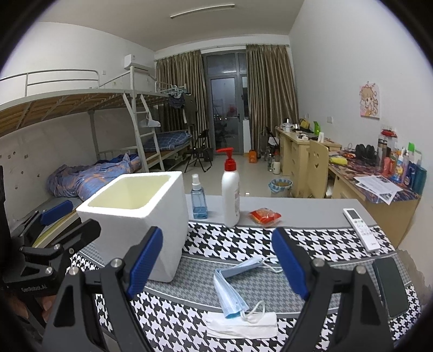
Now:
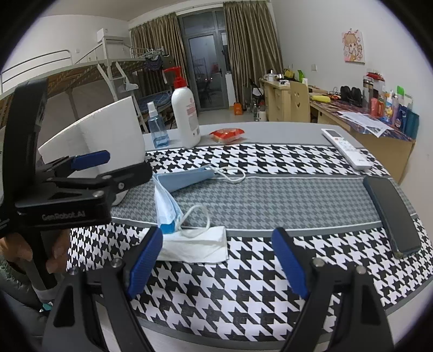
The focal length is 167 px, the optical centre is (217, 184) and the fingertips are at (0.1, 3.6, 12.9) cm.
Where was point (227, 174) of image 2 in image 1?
[270, 263]
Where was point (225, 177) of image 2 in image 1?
[269, 267]
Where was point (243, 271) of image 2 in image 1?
[287, 340]
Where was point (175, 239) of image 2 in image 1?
[241, 324]
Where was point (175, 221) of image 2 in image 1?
[240, 311]
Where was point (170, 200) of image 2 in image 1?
[235, 294]
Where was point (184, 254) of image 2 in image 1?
[247, 333]
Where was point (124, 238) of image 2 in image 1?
[186, 317]
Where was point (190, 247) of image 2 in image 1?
[252, 329]
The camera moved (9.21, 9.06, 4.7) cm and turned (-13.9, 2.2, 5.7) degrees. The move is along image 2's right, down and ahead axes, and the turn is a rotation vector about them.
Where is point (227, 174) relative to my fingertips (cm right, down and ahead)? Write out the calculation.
Same point in image 1: (270, 263)
Lens distortion: too large to triangulate
Estimated depth: about 29.0 cm
Right of the camera = (x - centre x) * depth / focal length = (227 - 217) * 29.0 / 167 = 1.7 cm
Down from the camera = (y - centre y) * depth / focal length = (174 - 184) * 29.0 / 167 = -1.7 cm
Offset = (right, down, depth) - fingertips = (1.7, -1.7, 29.0) - (0.1, 3.6, 12.9) = (1.6, -5.3, 16.1) cm
Between the fingers? no
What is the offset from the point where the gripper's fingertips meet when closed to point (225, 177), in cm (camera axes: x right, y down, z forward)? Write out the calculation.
Same point in image 1: (269, 267)
Lens distortion: too large to triangulate
Estimated depth: about 26.1 cm
Right of the camera = (x - centre x) * depth / focal length = (225 - 217) * 26.1 / 167 = 1.3 cm
Down from the camera = (y - centre y) * depth / focal length = (177 - 184) * 26.1 / 167 = -1.1 cm
Offset = (right, down, depth) - fingertips = (1.3, -1.1, 26.1) - (0.1, 3.6, 12.9) = (1.2, -4.7, 13.2) cm
Between the fingers? no
